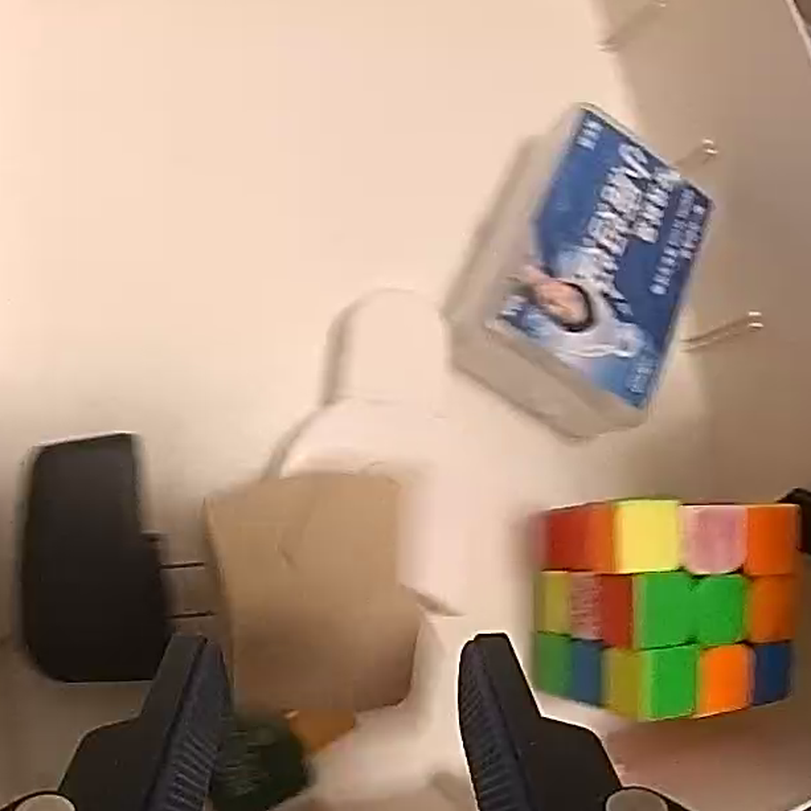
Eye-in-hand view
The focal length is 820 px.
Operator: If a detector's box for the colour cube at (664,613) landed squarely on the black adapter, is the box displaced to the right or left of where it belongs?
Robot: left
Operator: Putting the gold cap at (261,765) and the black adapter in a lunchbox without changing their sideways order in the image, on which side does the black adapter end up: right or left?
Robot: left
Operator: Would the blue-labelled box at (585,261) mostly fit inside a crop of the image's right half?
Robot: yes
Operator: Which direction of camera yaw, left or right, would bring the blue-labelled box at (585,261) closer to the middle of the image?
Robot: right
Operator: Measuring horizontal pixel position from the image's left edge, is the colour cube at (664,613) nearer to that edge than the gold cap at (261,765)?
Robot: no
